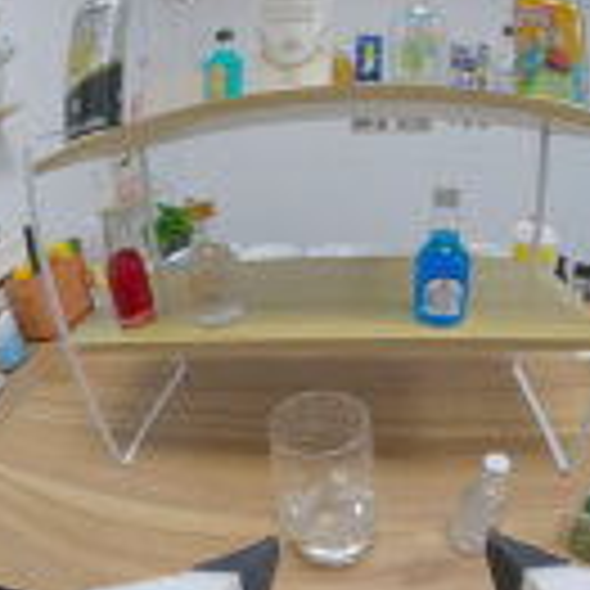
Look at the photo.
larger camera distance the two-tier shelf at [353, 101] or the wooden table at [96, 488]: the wooden table
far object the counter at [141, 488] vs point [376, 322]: the counter at [141, 488]
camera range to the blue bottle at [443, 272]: 26 cm
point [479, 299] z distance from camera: 31 cm
